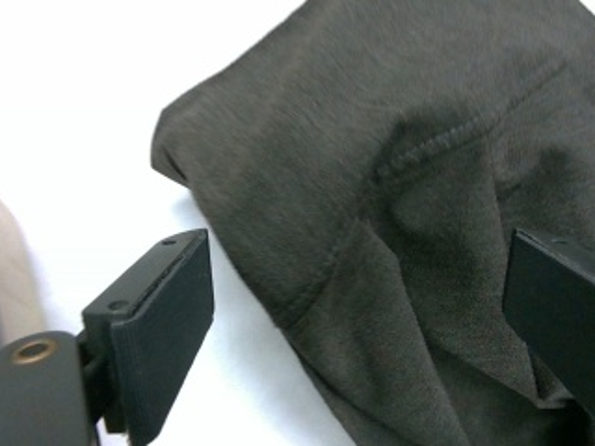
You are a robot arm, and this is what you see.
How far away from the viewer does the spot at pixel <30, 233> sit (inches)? It's 8.9 in away.
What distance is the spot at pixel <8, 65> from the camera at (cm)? 27.2 cm from the camera.
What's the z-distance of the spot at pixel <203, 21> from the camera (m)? About 0.317 m.
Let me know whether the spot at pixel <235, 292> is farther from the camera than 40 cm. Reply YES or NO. NO.
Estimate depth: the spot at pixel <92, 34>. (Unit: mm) Around 294 mm.
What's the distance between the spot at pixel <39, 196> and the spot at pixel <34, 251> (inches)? ~1.3 in
